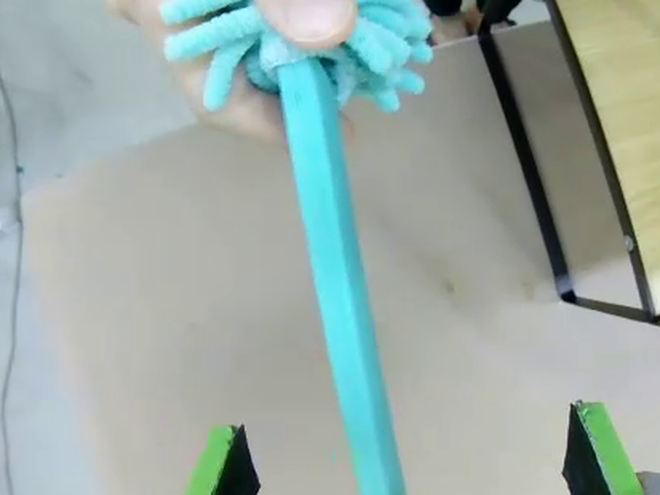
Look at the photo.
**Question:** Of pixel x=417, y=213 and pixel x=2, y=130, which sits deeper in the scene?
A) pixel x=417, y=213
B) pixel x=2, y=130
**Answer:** B)

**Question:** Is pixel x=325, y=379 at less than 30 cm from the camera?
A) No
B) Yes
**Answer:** A)

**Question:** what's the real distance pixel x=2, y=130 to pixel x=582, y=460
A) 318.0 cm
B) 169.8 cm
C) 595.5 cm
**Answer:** B)

